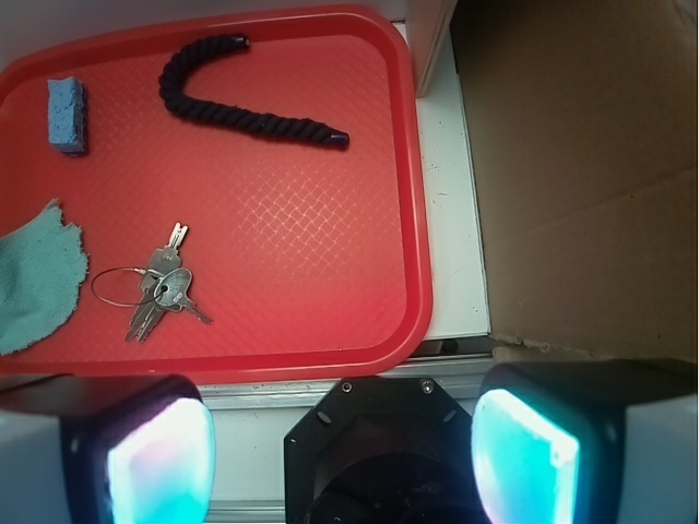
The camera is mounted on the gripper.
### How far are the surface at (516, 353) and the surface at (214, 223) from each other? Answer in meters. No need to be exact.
Approx. 0.25 m

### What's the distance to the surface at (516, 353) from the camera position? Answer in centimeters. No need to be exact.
Approx. 24 cm

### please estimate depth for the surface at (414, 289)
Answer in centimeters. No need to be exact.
Approx. 28 cm

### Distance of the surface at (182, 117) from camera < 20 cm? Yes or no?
No

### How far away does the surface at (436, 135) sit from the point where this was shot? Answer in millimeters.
Approx. 292 mm

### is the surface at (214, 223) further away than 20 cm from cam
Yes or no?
Yes

